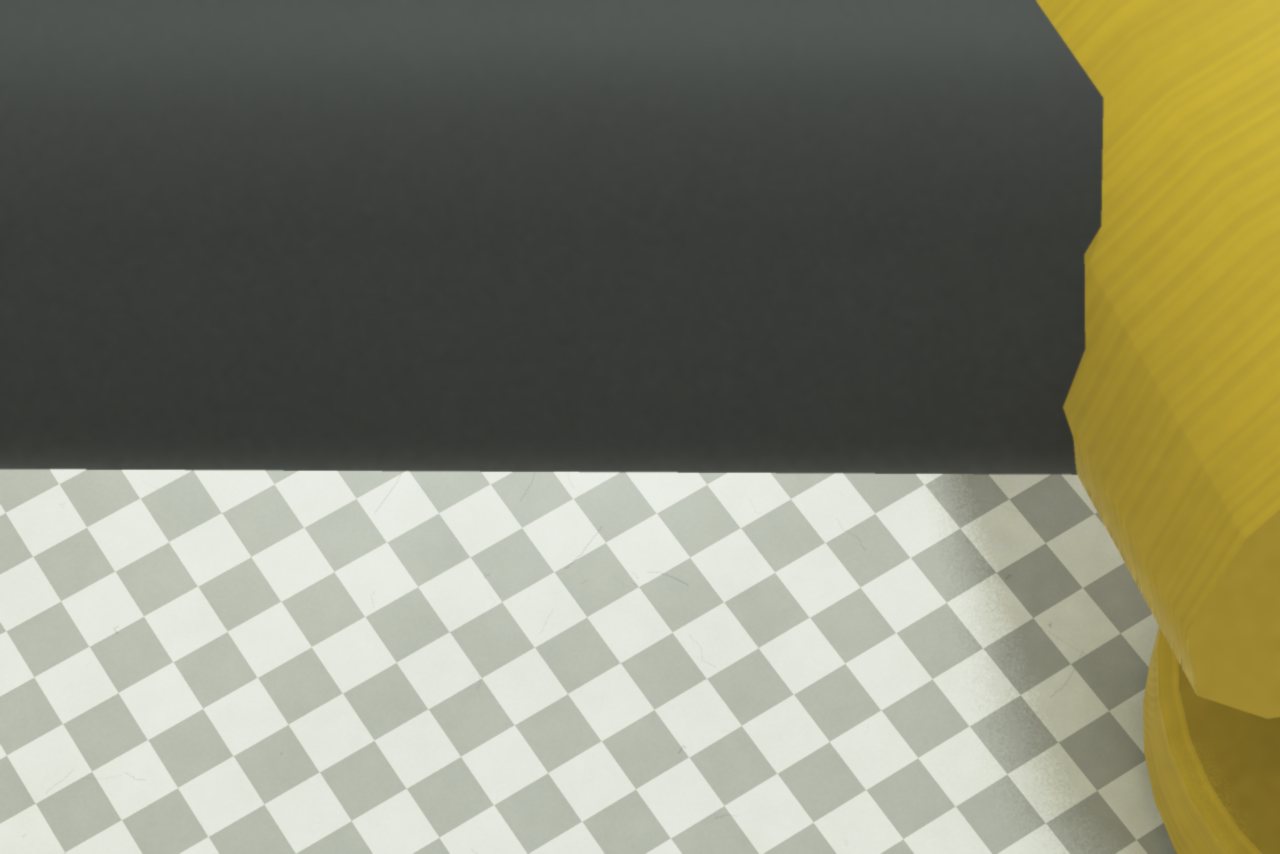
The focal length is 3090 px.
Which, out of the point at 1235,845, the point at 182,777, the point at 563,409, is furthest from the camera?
the point at 182,777

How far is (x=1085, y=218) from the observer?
1.442 ft

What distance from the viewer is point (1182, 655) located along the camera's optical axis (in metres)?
0.451

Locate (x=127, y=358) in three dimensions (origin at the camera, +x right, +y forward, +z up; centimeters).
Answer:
(-7.8, 47.3, 1.0)

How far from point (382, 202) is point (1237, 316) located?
0.127 m

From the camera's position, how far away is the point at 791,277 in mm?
449

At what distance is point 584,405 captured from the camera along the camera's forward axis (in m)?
0.467

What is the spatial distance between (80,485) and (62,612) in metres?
0.035

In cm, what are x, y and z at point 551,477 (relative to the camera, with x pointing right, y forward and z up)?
(-2.1, 74.6, -1.2)

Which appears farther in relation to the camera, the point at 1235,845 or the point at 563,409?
the point at 1235,845

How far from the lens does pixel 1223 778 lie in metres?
0.663

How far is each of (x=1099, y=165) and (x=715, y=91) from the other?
0.187ft

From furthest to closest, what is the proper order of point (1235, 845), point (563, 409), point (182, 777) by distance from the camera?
point (182, 777) > point (1235, 845) > point (563, 409)

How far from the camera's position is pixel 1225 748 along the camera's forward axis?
0.666m

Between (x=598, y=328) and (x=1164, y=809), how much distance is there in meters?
0.279

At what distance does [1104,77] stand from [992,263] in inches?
1.21

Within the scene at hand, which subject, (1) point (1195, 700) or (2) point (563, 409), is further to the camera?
(1) point (1195, 700)

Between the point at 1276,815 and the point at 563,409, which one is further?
the point at 1276,815

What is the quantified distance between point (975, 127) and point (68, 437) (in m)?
0.152

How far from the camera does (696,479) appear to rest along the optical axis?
0.745m

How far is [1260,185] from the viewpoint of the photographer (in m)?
0.422

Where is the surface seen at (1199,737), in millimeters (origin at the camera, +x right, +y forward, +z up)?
(121, 668, -67)

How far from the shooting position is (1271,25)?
16.90 inches
